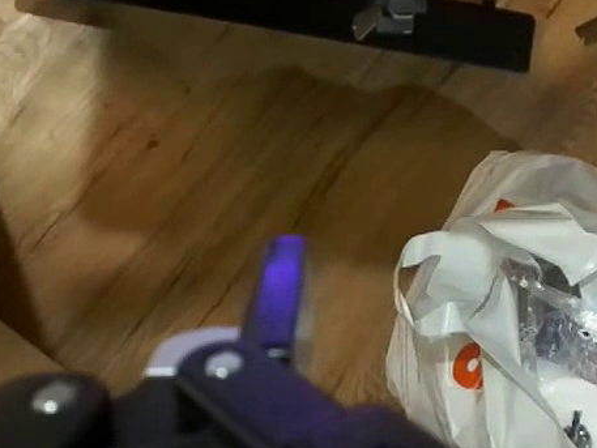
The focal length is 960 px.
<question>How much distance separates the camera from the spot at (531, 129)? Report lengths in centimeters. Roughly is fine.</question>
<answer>118cm</answer>
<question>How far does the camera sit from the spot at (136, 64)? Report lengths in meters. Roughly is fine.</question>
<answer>1.10m</answer>
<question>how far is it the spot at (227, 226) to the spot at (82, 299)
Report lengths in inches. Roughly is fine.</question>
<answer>7in</answer>
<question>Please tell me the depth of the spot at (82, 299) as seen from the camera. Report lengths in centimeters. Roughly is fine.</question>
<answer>111cm</answer>
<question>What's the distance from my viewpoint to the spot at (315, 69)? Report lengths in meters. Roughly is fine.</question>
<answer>1.13m</answer>
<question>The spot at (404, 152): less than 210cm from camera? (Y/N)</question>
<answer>Y</answer>
